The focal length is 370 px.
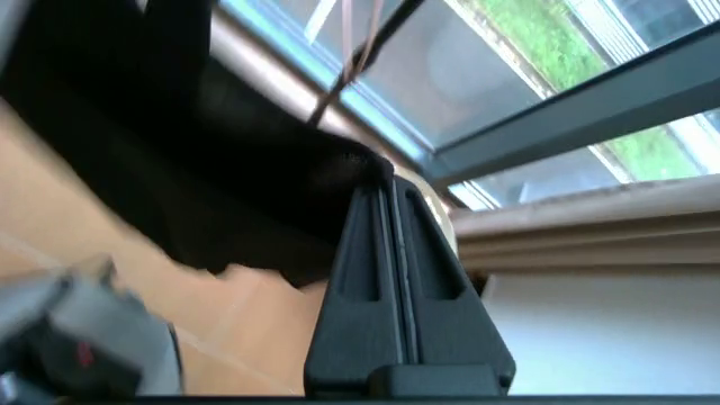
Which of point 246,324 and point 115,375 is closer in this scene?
point 115,375

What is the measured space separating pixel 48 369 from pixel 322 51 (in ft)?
4.26

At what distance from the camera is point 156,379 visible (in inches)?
33.72

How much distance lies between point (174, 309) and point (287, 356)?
15.95 inches

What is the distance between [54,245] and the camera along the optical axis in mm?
1027

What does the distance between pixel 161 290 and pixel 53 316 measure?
1.128ft

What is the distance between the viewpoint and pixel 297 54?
1425 mm

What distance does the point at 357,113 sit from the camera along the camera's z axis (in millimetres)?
1520

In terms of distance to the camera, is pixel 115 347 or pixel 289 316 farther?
pixel 289 316

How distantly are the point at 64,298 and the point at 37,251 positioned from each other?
1.088 ft

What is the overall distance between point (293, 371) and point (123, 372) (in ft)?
1.88

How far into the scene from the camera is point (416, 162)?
161.5cm

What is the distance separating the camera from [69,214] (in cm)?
105.3

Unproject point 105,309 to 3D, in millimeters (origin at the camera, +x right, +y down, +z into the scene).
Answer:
(-586, 244, 832)

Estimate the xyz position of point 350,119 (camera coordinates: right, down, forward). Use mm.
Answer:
(-32, -363, 1558)

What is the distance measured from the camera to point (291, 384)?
4.095 feet

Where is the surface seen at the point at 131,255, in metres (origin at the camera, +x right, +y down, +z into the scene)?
(-0.696, 0.157, 1.105)

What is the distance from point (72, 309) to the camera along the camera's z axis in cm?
80.3

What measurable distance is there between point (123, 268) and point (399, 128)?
1157mm

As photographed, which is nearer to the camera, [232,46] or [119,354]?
[119,354]

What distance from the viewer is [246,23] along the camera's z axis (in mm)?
1345
